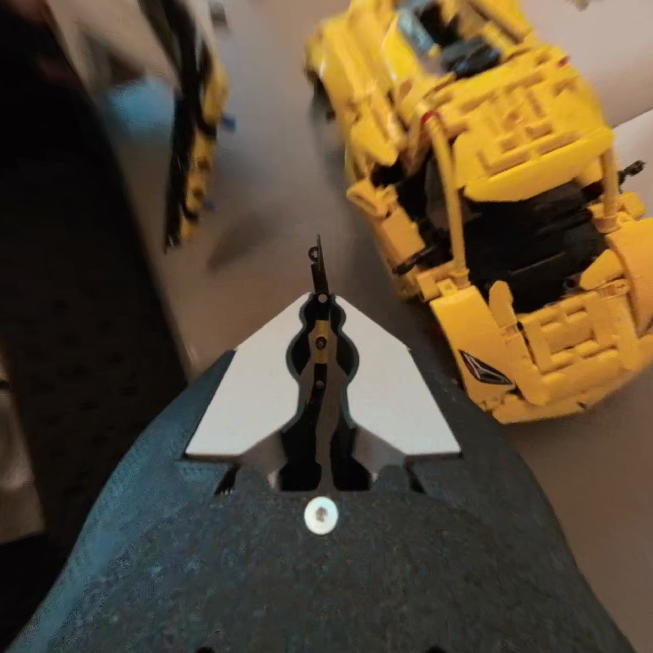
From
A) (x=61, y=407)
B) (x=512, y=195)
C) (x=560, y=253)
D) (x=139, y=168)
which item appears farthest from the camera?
(x=139, y=168)

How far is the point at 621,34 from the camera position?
6.96 inches

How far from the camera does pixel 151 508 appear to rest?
5.4 centimetres

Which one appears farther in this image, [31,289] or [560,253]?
[31,289]

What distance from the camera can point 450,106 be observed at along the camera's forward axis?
0.123 meters

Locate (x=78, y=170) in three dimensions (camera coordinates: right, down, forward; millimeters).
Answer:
(-166, -104, 183)

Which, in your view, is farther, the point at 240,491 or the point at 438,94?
the point at 438,94

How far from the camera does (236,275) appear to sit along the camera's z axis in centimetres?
19.0

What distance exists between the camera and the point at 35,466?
16.2 centimetres

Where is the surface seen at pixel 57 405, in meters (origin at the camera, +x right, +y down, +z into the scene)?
(-0.161, 0.048, 0.164)

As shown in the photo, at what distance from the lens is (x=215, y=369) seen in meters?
0.087

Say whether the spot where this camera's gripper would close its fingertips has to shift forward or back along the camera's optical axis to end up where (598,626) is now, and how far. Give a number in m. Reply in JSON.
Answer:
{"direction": "back", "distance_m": 0.111}

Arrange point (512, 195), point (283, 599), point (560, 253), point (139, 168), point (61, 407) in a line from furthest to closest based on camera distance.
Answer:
point (139, 168)
point (61, 407)
point (560, 253)
point (512, 195)
point (283, 599)

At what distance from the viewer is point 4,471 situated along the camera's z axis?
0.182 metres

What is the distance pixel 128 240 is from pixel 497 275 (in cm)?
22.8

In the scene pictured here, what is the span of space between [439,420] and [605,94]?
0.823 feet

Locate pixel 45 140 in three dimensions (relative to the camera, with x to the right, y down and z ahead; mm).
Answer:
(-189, -125, 184)

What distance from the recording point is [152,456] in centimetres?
6.3

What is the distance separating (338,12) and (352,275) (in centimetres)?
20.3

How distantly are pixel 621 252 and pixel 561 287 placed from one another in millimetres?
27

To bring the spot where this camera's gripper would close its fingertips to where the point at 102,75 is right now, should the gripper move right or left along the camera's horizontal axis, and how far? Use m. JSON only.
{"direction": "left", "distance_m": 0.099}

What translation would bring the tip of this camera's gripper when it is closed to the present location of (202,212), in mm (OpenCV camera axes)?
(-88, -67, 44)

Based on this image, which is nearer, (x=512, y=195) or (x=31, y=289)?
(x=512, y=195)

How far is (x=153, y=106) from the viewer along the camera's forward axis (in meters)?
0.206

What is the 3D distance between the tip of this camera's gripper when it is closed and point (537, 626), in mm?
131

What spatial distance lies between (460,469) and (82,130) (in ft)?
0.956

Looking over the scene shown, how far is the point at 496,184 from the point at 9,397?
0.316 m
